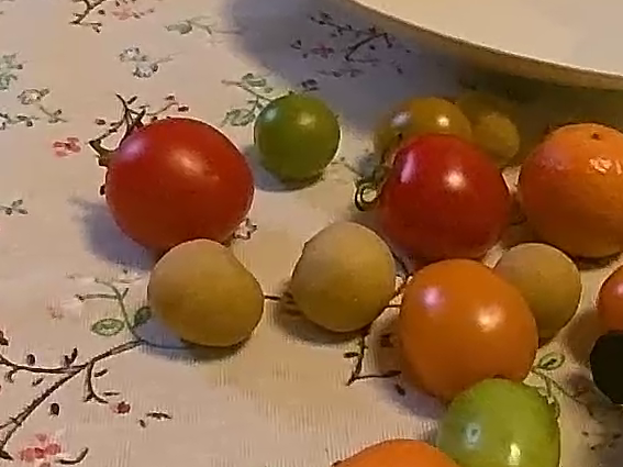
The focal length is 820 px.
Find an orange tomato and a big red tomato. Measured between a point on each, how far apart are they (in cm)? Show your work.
Orange tomato: pixel (465, 326), depth ≈ 18.8 cm
Big red tomato: pixel (178, 178), depth ≈ 20.6 cm
Difference across the image ≈ 8.2 cm
Depth difference = 20.6 - 18.8 = 1.8 cm
Distance = sqrt(difference across the image^2 + depth difference^2) = sqrt(8.2^2 + 1.8^2) = 8.4 cm
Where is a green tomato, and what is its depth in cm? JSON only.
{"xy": [501, 431], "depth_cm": 16.6}
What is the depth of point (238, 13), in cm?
32.5
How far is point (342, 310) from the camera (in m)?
0.200
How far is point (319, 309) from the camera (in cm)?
20.0
